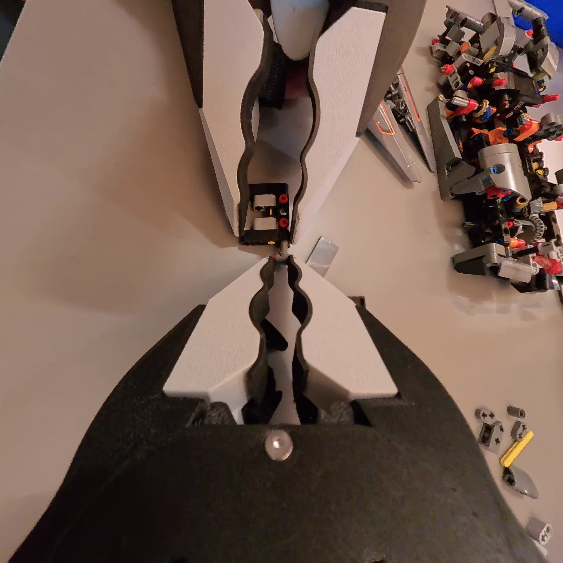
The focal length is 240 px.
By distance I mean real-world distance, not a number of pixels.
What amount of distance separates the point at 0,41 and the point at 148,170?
185 millimetres

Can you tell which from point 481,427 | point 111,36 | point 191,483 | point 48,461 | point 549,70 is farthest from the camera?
point 549,70

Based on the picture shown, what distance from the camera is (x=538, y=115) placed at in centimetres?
28.6

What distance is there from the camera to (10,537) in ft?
0.325

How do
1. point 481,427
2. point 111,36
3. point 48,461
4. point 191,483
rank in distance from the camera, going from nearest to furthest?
1. point 191,483
2. point 48,461
3. point 111,36
4. point 481,427

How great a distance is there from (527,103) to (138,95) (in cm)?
33.2

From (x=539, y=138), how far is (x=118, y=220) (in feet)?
1.061

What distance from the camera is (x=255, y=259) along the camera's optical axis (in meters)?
0.154

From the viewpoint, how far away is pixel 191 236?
145mm

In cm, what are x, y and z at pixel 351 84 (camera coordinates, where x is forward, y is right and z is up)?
(10.2, 3.0, 8.5)

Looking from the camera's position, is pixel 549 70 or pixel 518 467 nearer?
pixel 518 467

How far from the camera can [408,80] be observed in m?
0.230

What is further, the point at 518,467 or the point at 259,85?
the point at 518,467

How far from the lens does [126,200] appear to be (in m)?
0.138

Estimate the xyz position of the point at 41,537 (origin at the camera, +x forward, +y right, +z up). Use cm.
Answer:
(4.1, -4.1, -4.4)

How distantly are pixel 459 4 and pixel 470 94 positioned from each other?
0.574 ft

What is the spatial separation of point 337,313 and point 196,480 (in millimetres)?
64

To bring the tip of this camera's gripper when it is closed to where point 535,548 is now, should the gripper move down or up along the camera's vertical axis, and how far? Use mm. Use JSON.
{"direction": "down", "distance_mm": 61}

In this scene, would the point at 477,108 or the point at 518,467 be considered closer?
the point at 518,467

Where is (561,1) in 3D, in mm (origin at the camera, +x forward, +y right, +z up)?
(284, 337, 338)

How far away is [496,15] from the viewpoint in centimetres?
20.0

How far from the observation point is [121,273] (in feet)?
0.427

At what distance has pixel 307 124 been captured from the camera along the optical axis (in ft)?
0.609

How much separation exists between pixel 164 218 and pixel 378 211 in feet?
0.516

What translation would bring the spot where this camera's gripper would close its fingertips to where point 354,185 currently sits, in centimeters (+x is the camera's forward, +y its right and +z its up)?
(3.6, 5.8, 6.2)

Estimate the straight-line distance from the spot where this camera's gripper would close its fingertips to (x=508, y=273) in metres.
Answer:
0.170

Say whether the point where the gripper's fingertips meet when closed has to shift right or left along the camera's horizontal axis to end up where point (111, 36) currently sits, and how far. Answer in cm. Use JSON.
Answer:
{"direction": "left", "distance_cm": 11.1}
